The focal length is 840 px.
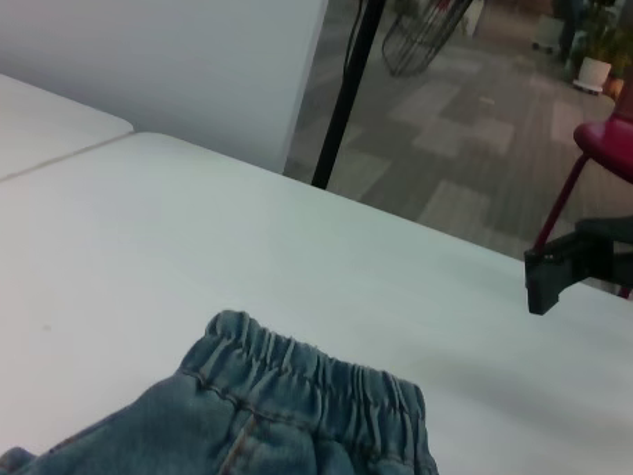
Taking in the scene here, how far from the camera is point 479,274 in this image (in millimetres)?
729

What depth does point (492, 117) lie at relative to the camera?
4.380 metres

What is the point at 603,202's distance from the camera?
3405 mm

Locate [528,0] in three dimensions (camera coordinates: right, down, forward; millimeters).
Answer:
(1529, -1714, 6043)

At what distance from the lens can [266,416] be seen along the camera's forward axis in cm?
41.8

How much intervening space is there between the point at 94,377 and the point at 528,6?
239.92 inches

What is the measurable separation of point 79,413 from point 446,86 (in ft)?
14.930

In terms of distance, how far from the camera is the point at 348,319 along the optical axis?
59.1 cm

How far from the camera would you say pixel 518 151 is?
3855mm

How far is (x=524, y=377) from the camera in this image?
57.8 centimetres

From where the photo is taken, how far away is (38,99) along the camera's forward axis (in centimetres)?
86.8

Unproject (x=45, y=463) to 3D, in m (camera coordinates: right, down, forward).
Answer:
(-0.115, 0.096, 0.368)

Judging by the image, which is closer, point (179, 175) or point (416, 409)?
point (416, 409)

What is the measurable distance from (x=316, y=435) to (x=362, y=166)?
271.4 cm

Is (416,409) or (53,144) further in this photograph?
(53,144)

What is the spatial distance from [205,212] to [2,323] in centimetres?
24.6

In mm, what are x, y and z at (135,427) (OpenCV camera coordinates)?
(-83, 87, 395)

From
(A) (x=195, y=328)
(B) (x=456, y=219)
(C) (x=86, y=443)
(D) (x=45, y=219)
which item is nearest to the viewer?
(C) (x=86, y=443)

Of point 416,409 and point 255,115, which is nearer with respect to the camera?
point 416,409

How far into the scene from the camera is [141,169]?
0.757 meters

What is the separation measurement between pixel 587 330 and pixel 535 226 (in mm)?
2344

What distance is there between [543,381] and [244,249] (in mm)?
240

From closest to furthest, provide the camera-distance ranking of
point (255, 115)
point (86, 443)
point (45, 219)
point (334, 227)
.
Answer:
point (86, 443)
point (45, 219)
point (334, 227)
point (255, 115)
